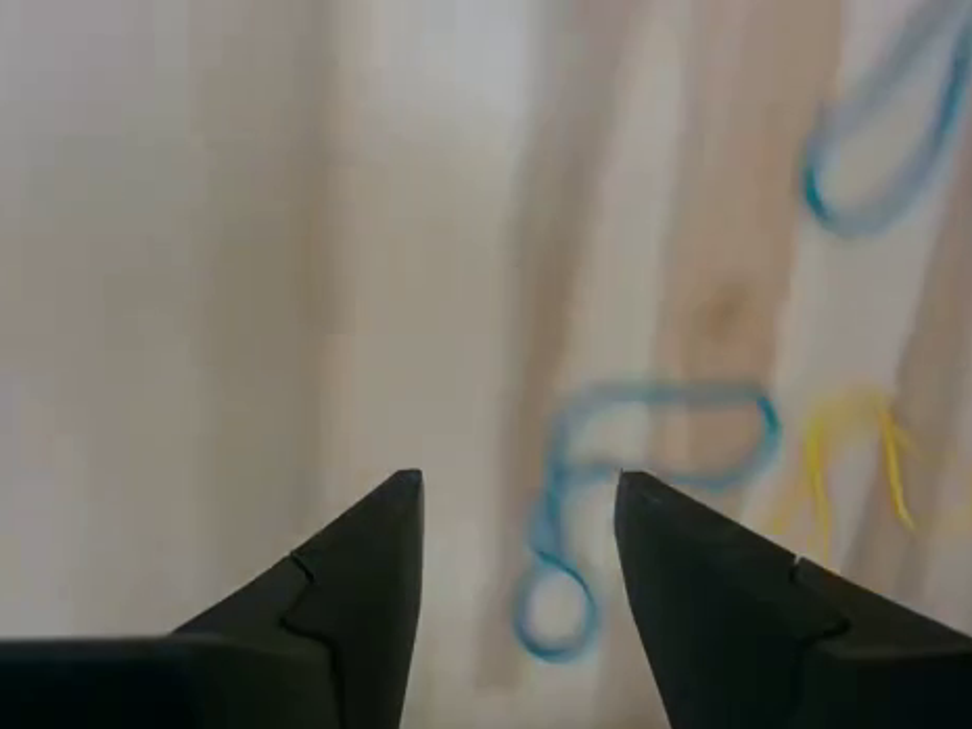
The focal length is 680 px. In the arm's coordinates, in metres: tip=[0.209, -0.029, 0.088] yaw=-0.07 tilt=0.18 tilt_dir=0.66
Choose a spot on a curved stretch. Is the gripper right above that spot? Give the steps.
Curved stretch: at (866, 218)
Where the gripper would land: (453, 375)
Error right in the image ~ 0.126 m
Error up in the image ~ 0.046 m
Image right, in the arm's axes = (cos(yaw), sin(yaw)) = (cos(-0.07), sin(-0.07)) = (0.998, -0.070)
Image up, in the arm's axes = (-sin(yaw), cos(yaw)) = (0.070, 0.998)
Move = error right * image right + error up * image up = 0.126 * (0.998, -0.070) + 0.046 * (0.070, 0.998) = (0.129, 0.037) m
New position = tip + move = (0.209, -0.029) + (0.129, 0.037) = (0.338, 0.008) m
Length of the move = sqrt(0.129**2 + 0.037**2) = 0.134 m
Lined up (within 0.02 m)? 0.134 >= 0.02, so no
